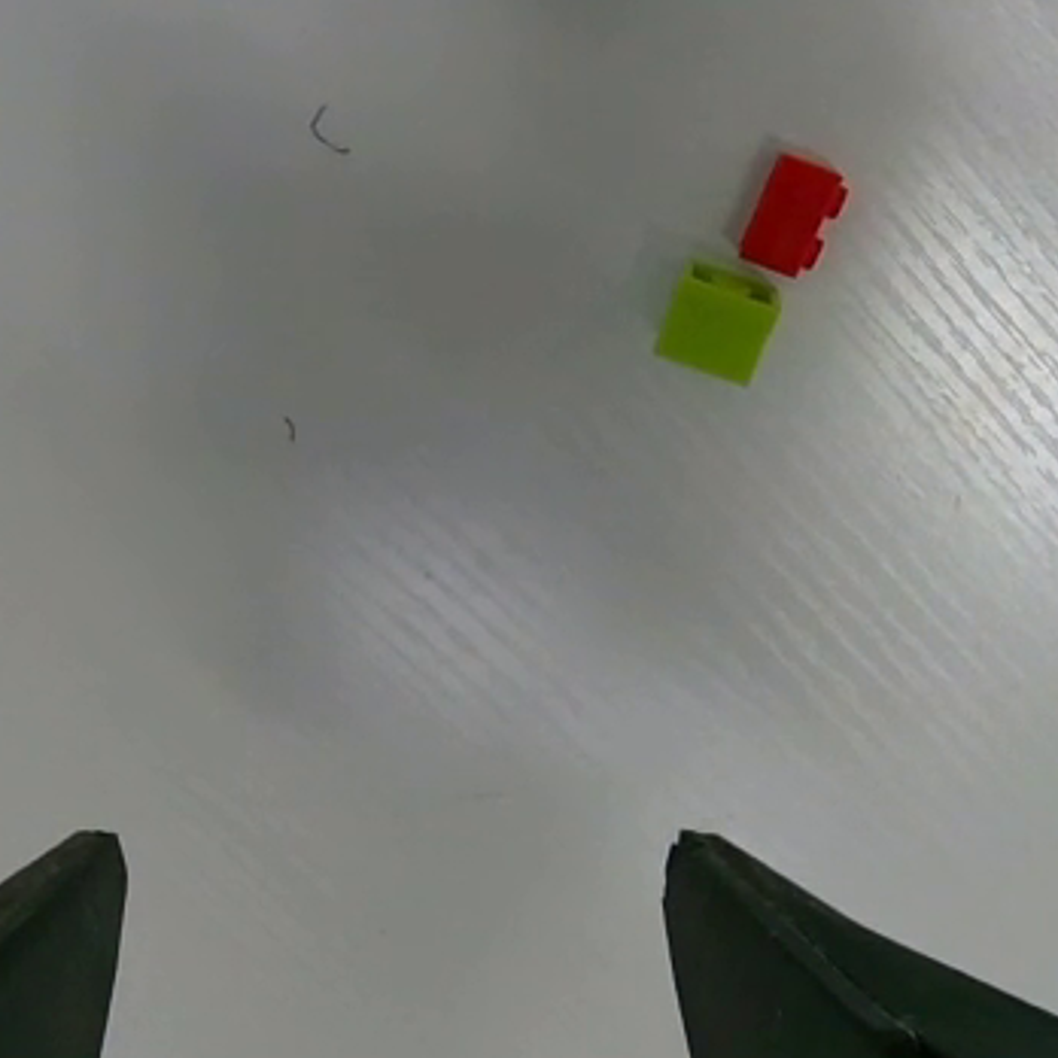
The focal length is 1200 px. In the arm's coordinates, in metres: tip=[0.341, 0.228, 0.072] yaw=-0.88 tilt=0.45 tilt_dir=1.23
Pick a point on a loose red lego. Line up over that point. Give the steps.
Loose red lego: at (795, 211)
Going straight down, the gripper lands at: (508, 587)
Error right in the picture ≈ 0.042 m
Error up in the picture ≈ 0.069 m
Picture right, in the arm's axes = (cos(yaw), sin(yaw)) = (cos(-0.88), sin(-0.88)) = (0.637, -0.771)
Picture up, in the arm's axes = (-sin(yaw), cos(yaw)) = (0.771, 0.637)
Move = error right × picture right + error up × picture up = 0.042 × (0.637, -0.771) + 0.069 × (0.771, 0.637) = (0.080, 0.012) m
Goal = tip + move = (0.341, 0.228) + (0.080, 0.012) = (0.421, 0.240) m
Distance to move = √(0.080² + 0.012²) = 0.081 m
Already lined up (within 0.02 m)? 0.081 ≥ 0.02, so no
